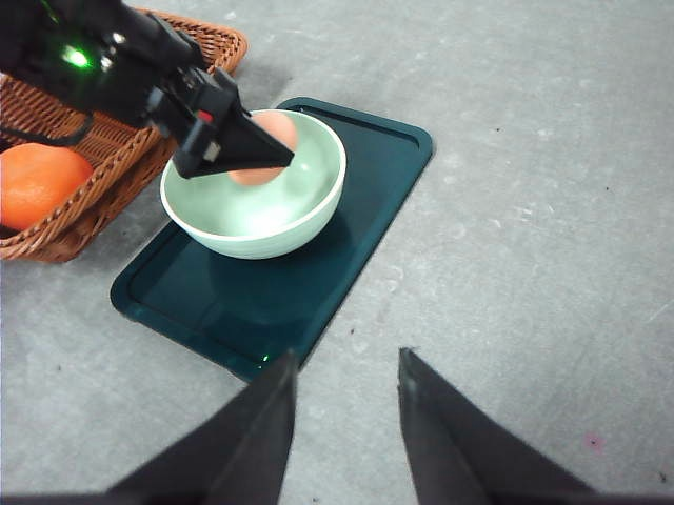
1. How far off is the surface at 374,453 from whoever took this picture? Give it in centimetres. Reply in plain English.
Roughly 28 centimeters from the viewpoint.
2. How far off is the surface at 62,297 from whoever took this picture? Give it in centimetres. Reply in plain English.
Roughly 37 centimeters from the viewpoint.
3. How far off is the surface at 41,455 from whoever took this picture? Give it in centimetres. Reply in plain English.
Roughly 30 centimeters from the viewpoint.
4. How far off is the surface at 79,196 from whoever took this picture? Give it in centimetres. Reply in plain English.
Roughly 35 centimeters from the viewpoint.
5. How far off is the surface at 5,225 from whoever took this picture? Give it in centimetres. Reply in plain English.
Roughly 36 centimeters from the viewpoint.
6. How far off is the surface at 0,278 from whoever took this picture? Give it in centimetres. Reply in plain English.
Roughly 39 centimeters from the viewpoint.
